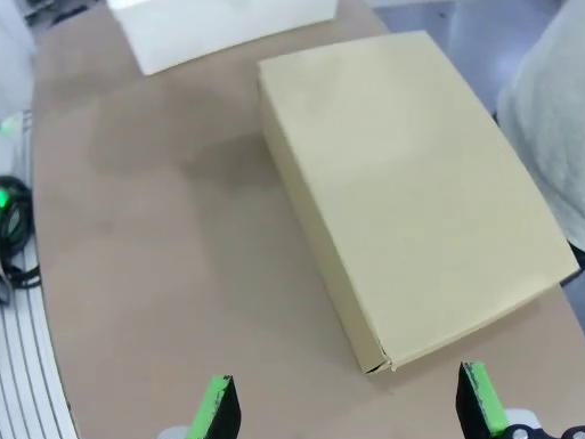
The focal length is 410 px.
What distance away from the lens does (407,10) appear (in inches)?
83.37

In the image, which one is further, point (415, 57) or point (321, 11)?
point (321, 11)

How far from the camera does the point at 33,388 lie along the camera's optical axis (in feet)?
1.657

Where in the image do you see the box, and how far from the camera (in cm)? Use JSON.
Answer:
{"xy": [412, 186], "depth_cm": 36.2}

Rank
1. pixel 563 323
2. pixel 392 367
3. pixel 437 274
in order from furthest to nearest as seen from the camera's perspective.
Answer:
pixel 563 323 → pixel 437 274 → pixel 392 367

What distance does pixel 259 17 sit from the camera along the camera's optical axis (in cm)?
58.5

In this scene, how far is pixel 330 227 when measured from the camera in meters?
0.346

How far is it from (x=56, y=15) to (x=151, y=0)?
9.723 ft

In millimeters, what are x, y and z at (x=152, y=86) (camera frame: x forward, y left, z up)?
(587, 215, 206)

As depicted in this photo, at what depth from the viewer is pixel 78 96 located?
23.15 inches

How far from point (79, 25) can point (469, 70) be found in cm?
184.7

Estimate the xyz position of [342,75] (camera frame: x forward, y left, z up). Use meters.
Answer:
(0.420, -0.052, 0.154)

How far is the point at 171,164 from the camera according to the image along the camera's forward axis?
1.711 feet

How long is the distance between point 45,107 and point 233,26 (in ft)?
1.097

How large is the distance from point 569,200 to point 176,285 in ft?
1.878

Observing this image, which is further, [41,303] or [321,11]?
[321,11]

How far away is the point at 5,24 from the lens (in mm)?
1395

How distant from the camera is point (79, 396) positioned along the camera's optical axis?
0.395 meters
